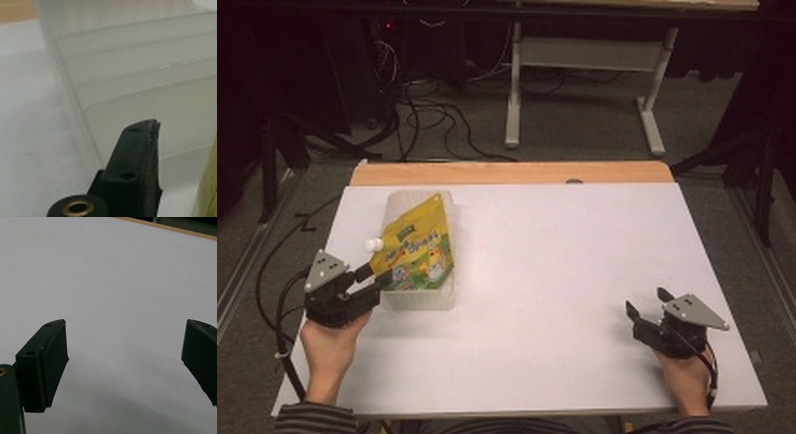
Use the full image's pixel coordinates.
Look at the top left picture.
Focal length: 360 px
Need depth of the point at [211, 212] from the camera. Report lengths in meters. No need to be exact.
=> approx. 0.15 m
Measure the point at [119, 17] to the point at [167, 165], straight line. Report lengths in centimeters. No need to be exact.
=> approx. 12 cm
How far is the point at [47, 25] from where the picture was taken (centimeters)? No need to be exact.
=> approx. 25 cm
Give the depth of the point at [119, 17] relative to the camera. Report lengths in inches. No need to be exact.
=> approx. 11 in
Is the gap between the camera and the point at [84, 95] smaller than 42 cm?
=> yes
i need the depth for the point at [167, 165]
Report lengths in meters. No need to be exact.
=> approx. 0.25 m
